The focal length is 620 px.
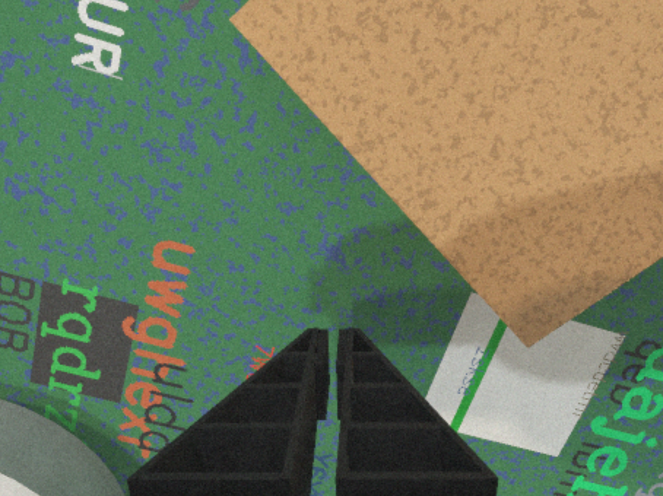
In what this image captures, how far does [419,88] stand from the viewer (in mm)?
125

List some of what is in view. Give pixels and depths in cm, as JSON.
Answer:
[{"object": "box", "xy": [529, 79], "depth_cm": 12.3}]

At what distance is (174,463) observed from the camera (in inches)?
4.65

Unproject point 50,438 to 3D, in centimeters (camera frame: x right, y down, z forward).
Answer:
(-8.6, 5.8, 19.9)

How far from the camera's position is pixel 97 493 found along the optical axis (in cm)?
20.2

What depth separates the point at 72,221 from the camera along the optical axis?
0.174 metres

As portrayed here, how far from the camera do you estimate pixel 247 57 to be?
15.3 cm

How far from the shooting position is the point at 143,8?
15.0cm

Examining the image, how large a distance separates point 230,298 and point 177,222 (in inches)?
1.05

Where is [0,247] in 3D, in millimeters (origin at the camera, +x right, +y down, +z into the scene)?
(-91, 0, 179)

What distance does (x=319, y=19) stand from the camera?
0.395 ft

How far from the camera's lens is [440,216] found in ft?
0.447
